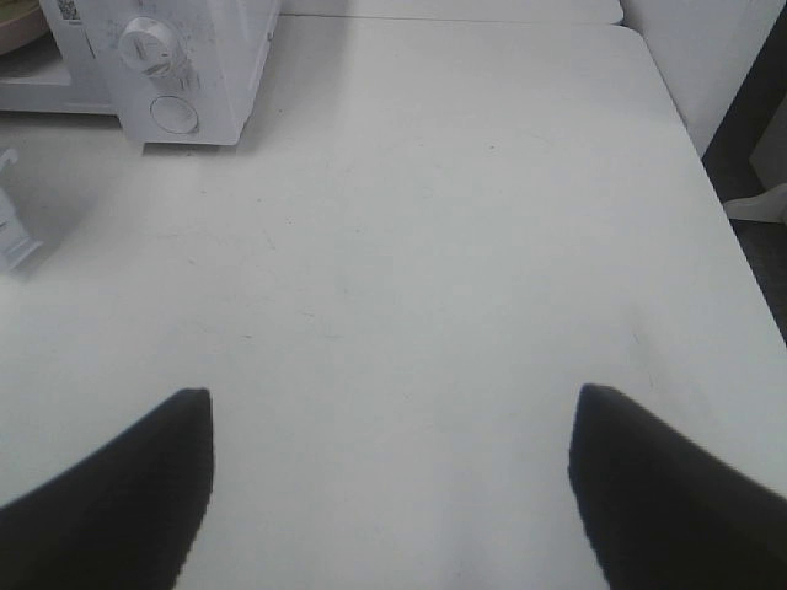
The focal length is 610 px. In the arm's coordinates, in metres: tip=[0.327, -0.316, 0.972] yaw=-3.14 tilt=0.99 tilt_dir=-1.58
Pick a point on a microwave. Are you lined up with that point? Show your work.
Microwave: at (172, 49)
Spot straight below the gripper: below the picture
Error right in the picture ≈ -0.146 m
Error up in the picture ≈ 0.336 m
Picture right, in the arm's axes = (cos(yaw), sin(yaw)) = (cos(-3.14), sin(-3.14)) = (-1.000, -0.002)
Picture up, in the arm's axes = (-sin(yaw), cos(yaw)) = (0.002, -1.000)
Move = error right · picture right + error up · picture up = -0.146 · (-1.000, -0.002) + 0.336 · (0.002, -1.000) = (0.147, -0.336) m
Goal = tip + move = (0.327, -0.316) + (0.147, -0.336) = (0.474, -0.652) m
Distance to move = √(0.147² + (-0.336)²) = 0.367 m
Lined up (within 0.02 m)? 0.367 ≥ 0.02, so no
